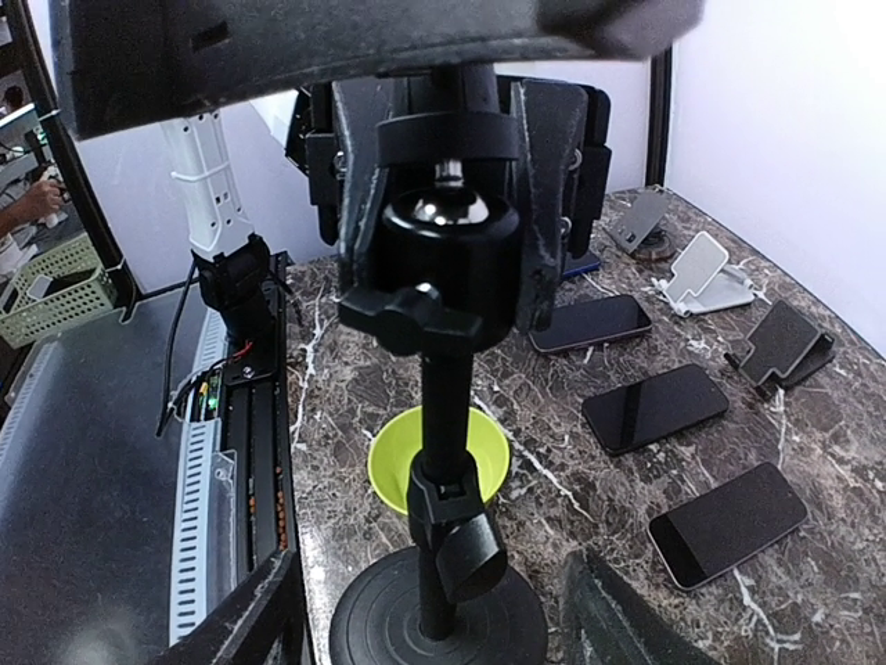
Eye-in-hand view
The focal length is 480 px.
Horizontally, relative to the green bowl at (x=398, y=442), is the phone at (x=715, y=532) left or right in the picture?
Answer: right
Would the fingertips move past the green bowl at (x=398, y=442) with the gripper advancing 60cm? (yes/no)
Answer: yes
